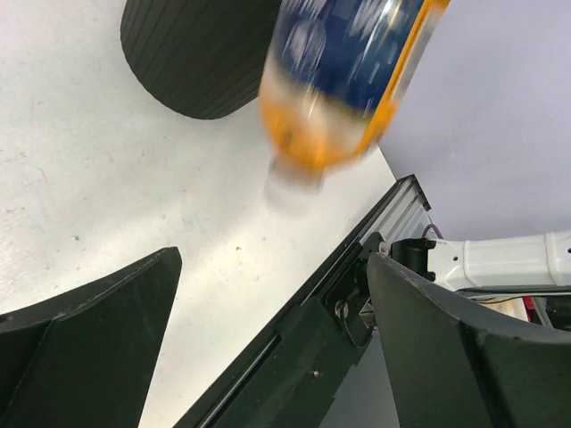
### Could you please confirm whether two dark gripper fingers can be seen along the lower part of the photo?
Yes, two dark gripper fingers are visible there.

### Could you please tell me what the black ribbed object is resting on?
A speckled white surface

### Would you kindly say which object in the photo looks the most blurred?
The orange and blue bottle-like object

### Roughly how far is the point located at (343, 80) from the metal rail located at (395, 212) in the actual scene?
61.4 centimetres

### Please report the distance between the lens and pixel (335, 410).
51.3 centimetres

